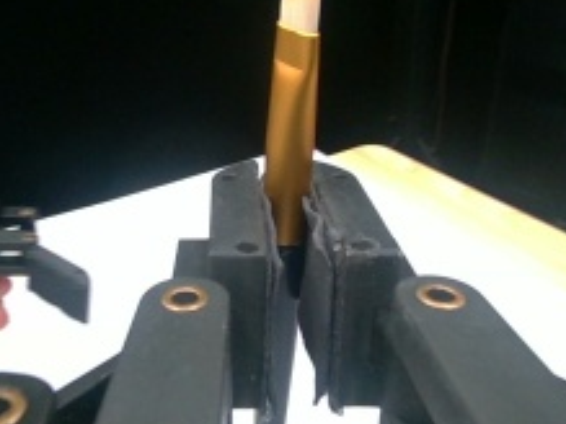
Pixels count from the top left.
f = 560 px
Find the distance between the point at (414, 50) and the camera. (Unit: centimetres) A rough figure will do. Its depth is about 144 centimetres.
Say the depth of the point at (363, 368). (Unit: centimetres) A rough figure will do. 8 centimetres from the camera.
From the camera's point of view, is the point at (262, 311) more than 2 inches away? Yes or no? yes
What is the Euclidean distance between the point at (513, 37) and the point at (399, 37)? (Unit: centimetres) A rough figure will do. My estimate is 27 centimetres.
